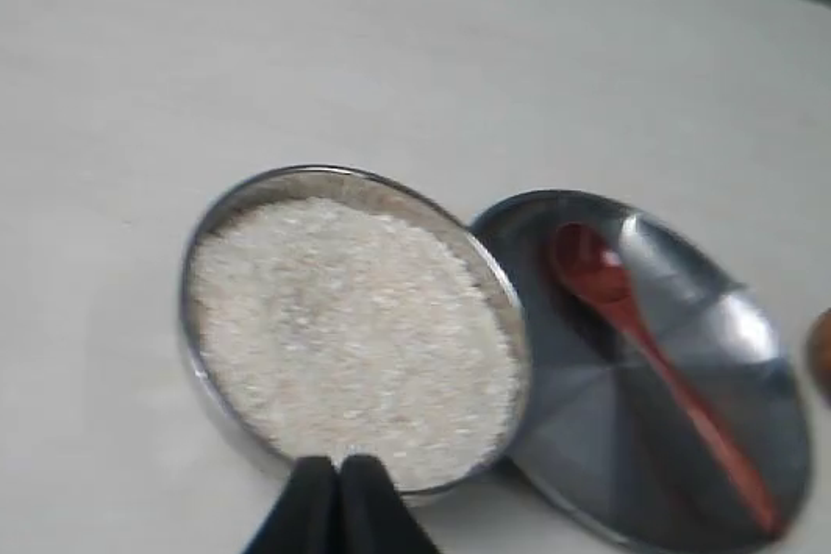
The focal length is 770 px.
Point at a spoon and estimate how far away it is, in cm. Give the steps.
Position in the image: (675, 389)
Edge pixels: (557, 229), (765, 485)
Apparent span = sqrt((765 - 557)^2 + (485 - 229)^2) = 330 px
True span ≈ 16.0 cm
Distance = focal length * true span / apparent span = 770 * 16.0 / 330 = 37.3 cm
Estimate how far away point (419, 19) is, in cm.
49.1
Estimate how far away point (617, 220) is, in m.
0.436
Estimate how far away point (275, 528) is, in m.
0.092
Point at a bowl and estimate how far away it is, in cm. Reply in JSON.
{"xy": [188, 305], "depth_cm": 26.2}
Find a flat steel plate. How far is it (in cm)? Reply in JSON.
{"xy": [730, 322], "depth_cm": 42.1}
